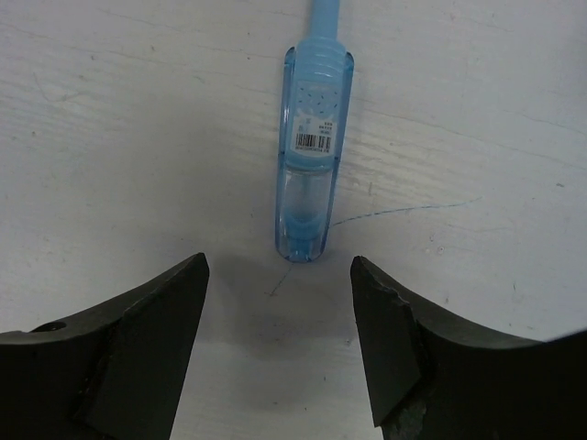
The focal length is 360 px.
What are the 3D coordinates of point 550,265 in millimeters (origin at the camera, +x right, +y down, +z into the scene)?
(114, 18, 157)

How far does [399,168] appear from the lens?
151 millimetres

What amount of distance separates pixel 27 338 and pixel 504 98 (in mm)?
175

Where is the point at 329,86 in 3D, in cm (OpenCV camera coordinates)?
(1.3, -5.2, 13.4)

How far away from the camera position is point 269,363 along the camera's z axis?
0.535 feet

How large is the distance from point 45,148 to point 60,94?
2.4 centimetres

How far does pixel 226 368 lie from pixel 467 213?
127mm

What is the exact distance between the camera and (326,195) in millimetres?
142

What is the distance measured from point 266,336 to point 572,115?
0.161m

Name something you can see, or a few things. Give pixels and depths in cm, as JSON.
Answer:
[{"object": "blue marker", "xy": [312, 156], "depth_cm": 13.7}]

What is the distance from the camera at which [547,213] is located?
0.506 feet

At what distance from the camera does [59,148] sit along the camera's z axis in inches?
5.89

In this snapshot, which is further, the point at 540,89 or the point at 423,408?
the point at 540,89

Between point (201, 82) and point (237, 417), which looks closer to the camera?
point (201, 82)

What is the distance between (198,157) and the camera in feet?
0.493

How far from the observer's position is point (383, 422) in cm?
10.0

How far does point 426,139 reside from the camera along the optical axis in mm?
150

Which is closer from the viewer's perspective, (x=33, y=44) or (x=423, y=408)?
(x=423, y=408)
